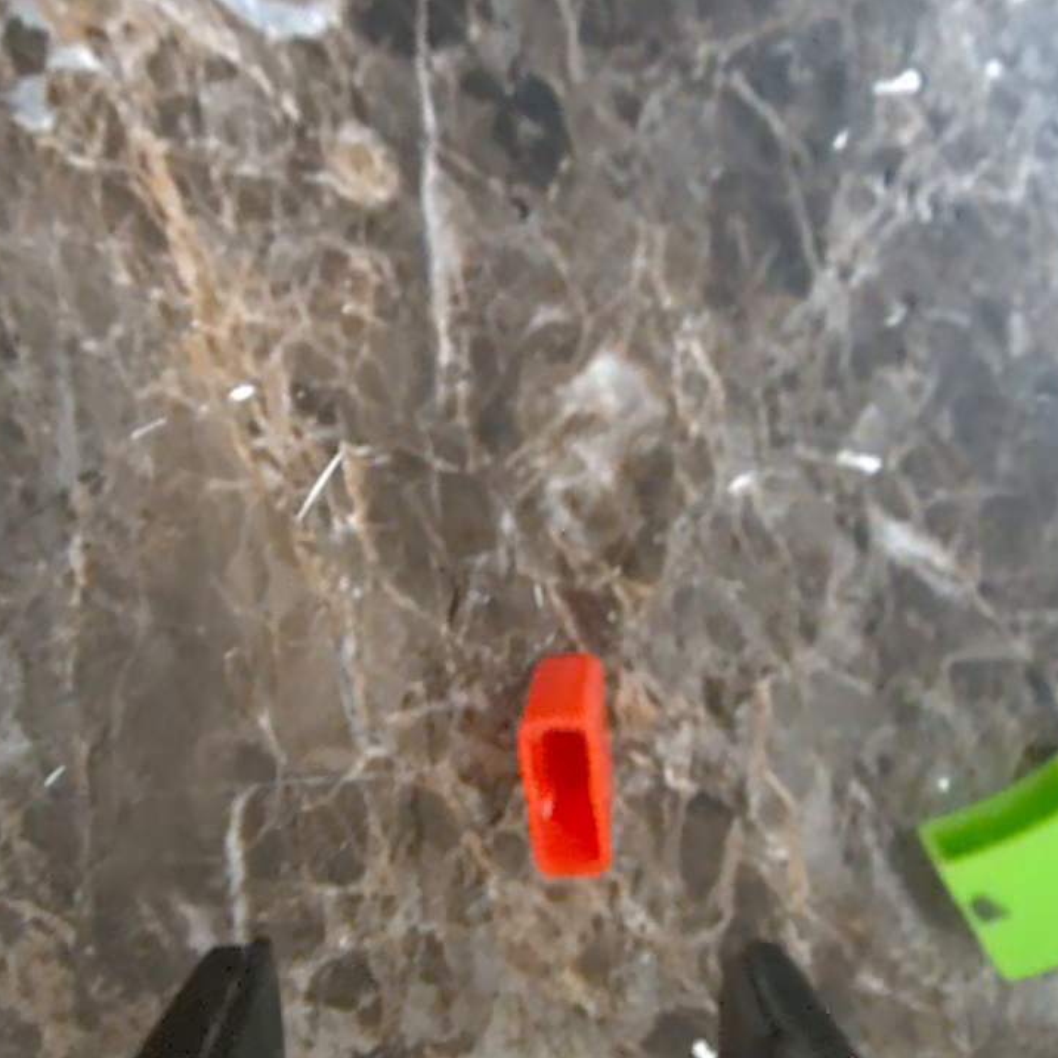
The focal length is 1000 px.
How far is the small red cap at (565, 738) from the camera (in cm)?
11.1
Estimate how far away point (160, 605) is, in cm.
12.3
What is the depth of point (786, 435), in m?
0.109
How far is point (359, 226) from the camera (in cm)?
11.0
